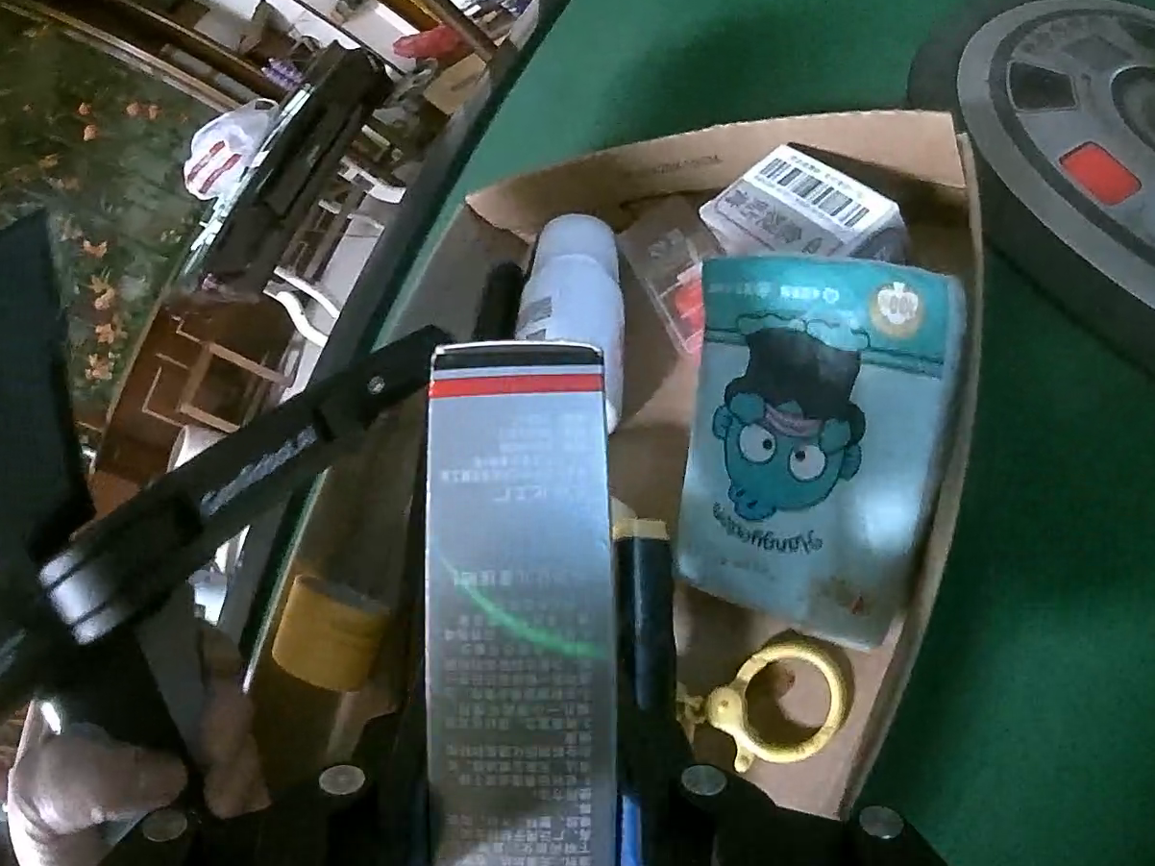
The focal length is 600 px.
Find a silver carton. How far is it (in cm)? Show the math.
Pixel: (517, 640)
Edges: (426, 641), (614, 641)
Apparent size = 614 − 426 = 188 px
Physical size ≈ 2.9 cm
Distance = focal length × physical size ÷ apparent size = 600 × 2.9 ÷ 188 = 9.3 cm
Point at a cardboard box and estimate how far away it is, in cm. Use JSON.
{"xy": [947, 429], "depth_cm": 7.2}
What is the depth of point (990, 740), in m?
0.076
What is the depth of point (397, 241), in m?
0.317
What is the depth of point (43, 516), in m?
0.102
